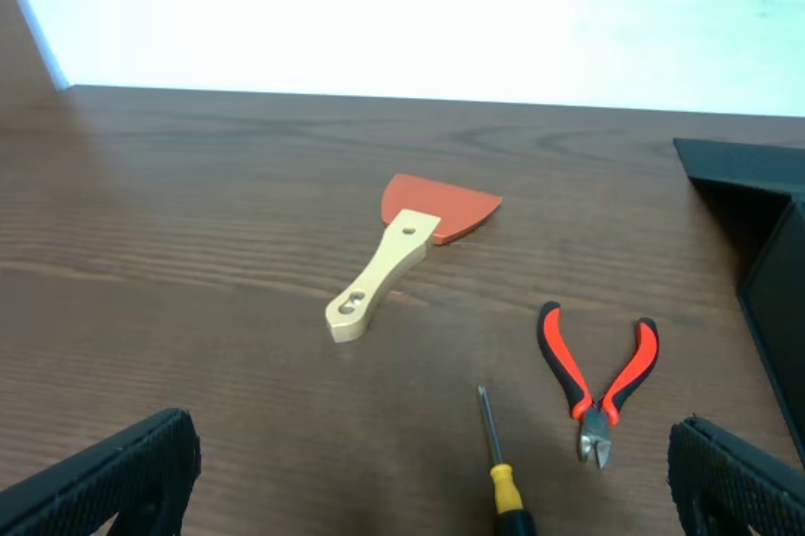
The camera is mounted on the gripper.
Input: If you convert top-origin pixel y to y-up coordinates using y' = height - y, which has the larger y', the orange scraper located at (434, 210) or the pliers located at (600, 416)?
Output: the orange scraper
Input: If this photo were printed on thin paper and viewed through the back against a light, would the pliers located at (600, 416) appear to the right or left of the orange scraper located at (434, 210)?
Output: left
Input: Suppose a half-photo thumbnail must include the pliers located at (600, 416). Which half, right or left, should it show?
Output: right
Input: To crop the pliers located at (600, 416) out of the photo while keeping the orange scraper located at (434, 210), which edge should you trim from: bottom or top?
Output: bottom
